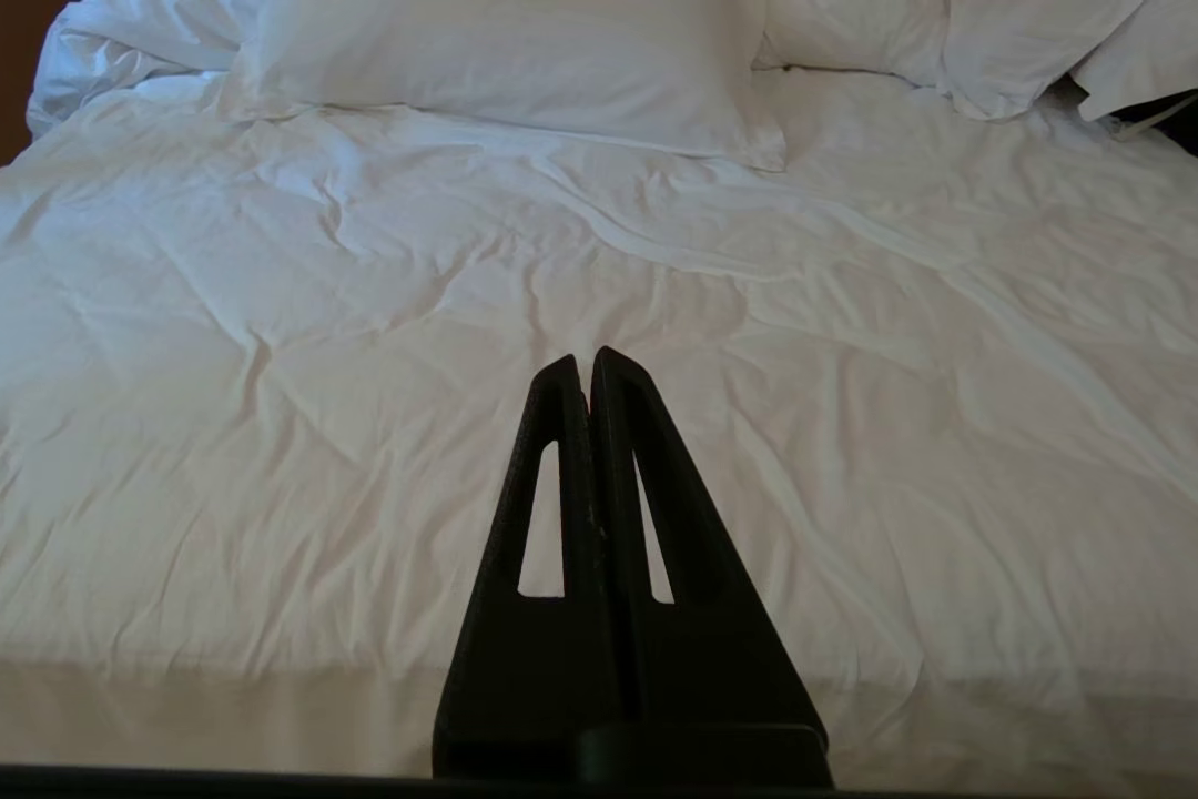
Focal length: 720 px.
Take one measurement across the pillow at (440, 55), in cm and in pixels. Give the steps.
Actual size ~ 73.3 cm
Edges: (251, 38), (750, 84)
Size in the image = sqrt((750 - 251)**2 + (84 - 38)**2) = 501 px
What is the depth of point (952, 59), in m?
1.035
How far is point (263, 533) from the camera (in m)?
0.501
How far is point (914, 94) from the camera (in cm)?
105.4
